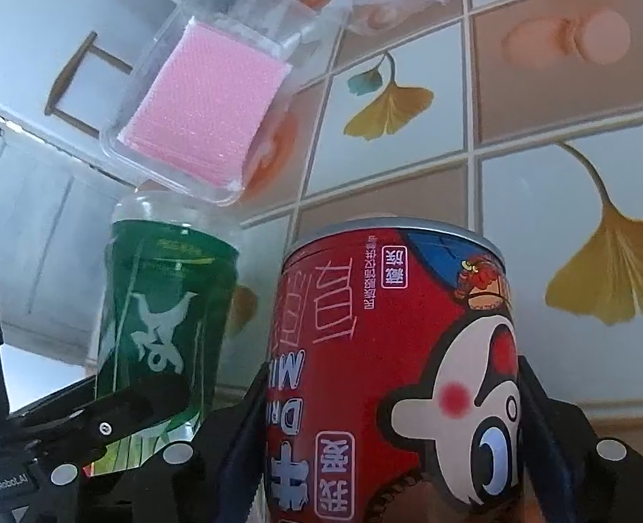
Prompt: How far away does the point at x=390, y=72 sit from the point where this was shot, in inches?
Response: 7.9

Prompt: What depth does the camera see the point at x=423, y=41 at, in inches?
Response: 7.6

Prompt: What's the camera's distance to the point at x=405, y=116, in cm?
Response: 17.9

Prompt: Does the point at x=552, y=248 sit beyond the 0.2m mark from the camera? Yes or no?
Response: no

